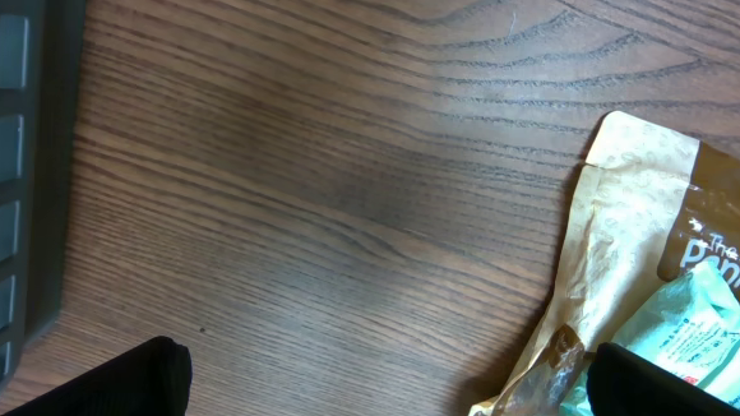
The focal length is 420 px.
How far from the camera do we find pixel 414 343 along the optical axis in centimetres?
23.3

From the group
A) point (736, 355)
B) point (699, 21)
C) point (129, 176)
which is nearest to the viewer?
point (736, 355)

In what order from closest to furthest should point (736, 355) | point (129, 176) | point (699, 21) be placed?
point (736, 355) < point (699, 21) < point (129, 176)

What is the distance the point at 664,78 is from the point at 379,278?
166 millimetres

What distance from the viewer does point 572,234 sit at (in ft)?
0.663

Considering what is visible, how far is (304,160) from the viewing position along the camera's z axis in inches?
8.21

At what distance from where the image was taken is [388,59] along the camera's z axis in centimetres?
19.2

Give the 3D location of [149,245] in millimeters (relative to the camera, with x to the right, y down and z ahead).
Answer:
(-120, 21, 229)

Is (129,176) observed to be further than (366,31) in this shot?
Yes

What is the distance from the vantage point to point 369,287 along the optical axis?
22.5 cm

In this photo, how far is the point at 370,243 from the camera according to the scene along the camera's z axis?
0.218 meters

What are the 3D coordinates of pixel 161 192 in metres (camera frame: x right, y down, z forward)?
(-0.109, -0.008, 0.219)

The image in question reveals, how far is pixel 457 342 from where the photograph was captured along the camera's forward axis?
9.08 inches

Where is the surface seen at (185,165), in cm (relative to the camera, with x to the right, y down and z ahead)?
(-9.4, -2.2, 21.4)

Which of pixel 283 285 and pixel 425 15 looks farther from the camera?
pixel 283 285

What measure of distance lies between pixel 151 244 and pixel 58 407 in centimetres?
18.1

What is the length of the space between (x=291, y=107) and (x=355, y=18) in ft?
0.166

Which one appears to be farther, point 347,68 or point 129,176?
point 129,176

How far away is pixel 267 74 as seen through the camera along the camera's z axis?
7.81 inches

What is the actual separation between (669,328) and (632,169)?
0.073 metres

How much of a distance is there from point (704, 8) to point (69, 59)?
0.285m

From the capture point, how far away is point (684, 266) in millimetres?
178

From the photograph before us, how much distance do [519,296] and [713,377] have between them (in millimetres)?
86
